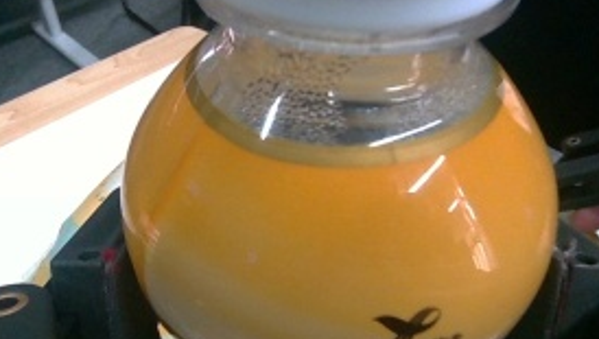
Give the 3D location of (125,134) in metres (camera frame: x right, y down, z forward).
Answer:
(-0.146, -0.029, 0.391)

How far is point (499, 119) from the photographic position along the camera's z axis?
0.066m

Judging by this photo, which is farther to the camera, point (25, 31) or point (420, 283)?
point (25, 31)

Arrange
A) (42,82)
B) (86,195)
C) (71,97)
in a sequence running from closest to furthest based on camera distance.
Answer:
(86,195) → (71,97) → (42,82)

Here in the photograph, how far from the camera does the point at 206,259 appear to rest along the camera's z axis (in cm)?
6.1

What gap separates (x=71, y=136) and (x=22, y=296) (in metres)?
0.354

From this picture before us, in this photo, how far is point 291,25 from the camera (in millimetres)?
55

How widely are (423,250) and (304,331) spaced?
0.059 ft

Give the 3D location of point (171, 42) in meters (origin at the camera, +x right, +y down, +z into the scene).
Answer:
(-0.146, -0.144, 0.540)

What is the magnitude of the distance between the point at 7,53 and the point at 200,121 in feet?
6.188

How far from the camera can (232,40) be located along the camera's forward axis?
0.208ft

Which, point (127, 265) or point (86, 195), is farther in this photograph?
point (86, 195)

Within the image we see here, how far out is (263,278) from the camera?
0.193 feet

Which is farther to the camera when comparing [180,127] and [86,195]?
[86,195]

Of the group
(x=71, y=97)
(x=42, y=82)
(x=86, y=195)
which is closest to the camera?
(x=86, y=195)

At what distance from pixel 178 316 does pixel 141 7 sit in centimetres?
207.6

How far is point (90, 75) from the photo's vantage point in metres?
0.484

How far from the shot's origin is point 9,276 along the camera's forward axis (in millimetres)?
283

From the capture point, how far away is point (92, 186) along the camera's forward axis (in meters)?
0.345

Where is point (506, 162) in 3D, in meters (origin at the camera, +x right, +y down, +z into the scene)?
(0.027, -0.001, 0.065)

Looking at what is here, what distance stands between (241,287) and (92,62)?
1.664m

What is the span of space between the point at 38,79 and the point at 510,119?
1713mm

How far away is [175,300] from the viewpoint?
0.065m
